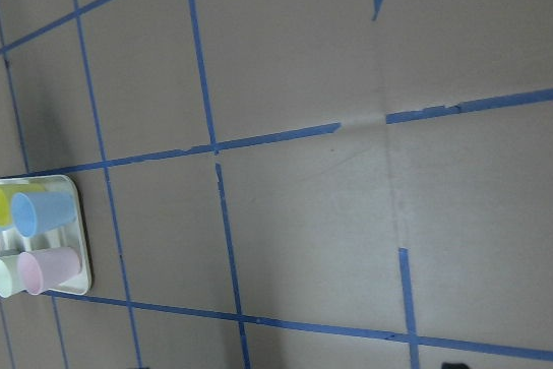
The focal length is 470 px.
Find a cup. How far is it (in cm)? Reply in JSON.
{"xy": [47, 267], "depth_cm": 79.7}
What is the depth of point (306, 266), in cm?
57.8
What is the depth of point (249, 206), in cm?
61.3
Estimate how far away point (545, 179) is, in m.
0.415
